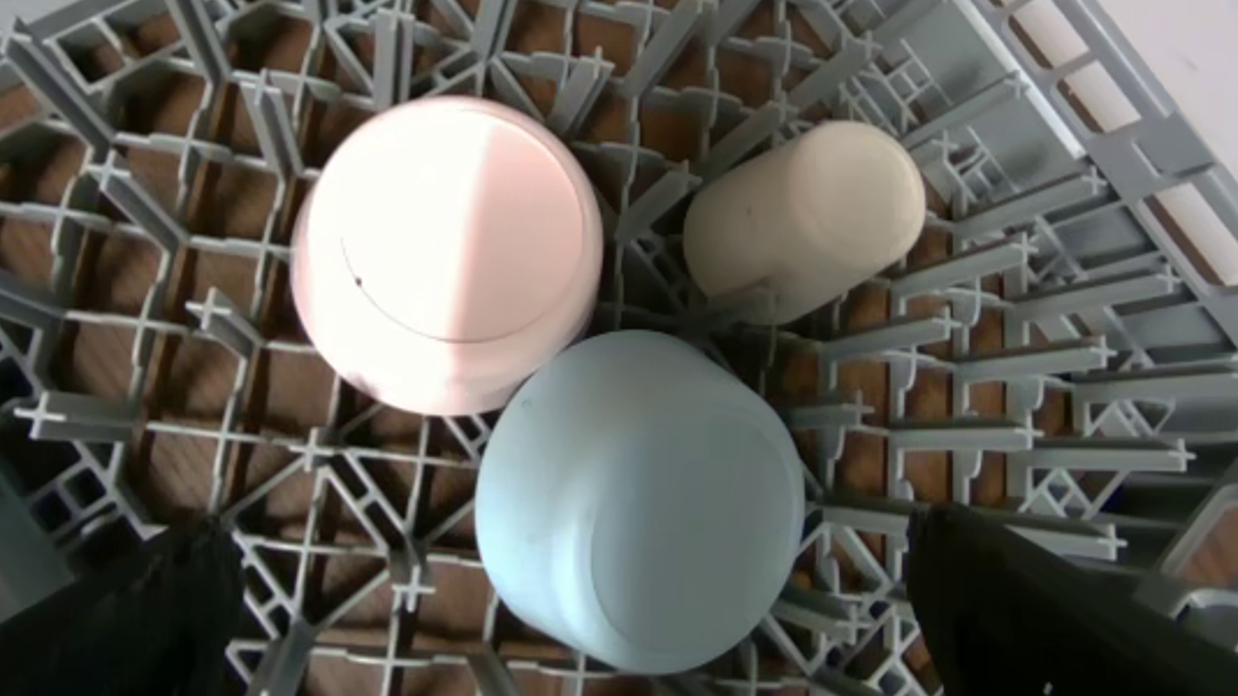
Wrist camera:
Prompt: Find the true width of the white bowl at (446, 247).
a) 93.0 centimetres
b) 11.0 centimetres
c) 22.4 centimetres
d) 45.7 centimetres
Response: b

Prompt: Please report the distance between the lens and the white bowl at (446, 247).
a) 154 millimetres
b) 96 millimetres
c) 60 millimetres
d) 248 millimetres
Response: d

